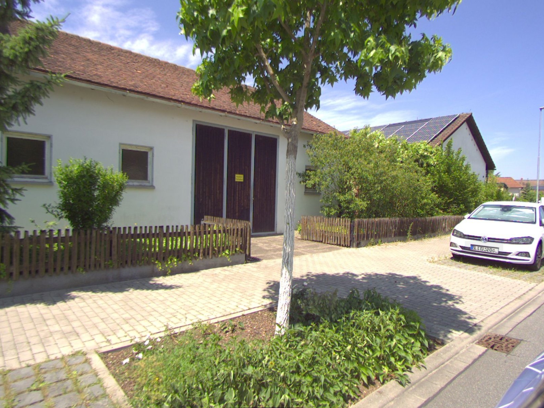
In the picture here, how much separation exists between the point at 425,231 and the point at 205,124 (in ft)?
28.1

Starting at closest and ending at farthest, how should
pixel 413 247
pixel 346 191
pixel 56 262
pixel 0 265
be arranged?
pixel 0 265 → pixel 56 262 → pixel 413 247 → pixel 346 191

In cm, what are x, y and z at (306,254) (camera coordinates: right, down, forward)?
(85, 119, 828)

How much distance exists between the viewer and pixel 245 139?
34.1 ft

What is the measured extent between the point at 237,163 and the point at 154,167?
8.52 ft

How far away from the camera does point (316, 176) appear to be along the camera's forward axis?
11.3 meters

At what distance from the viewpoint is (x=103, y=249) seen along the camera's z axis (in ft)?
17.1

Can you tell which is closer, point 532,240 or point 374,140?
point 532,240

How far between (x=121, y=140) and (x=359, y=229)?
21.7ft

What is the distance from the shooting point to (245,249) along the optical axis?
8.43 metres

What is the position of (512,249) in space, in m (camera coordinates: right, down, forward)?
(5.10, 0.92, 7.26)

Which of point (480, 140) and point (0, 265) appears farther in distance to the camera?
point (480, 140)

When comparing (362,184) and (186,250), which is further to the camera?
(362,184)

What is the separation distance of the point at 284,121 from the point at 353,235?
6.62 m

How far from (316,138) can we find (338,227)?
3568 millimetres

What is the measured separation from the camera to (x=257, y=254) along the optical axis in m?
8.01

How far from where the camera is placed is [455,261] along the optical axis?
8.00 metres

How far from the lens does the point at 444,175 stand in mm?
15455

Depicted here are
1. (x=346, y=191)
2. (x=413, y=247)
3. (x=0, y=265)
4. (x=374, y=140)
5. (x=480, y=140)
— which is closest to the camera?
(x=0, y=265)

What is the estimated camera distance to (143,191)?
835 cm

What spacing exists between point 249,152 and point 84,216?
5.86 m

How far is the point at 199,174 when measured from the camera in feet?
30.7

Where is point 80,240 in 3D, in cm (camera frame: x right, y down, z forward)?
(-277, 51, 484)
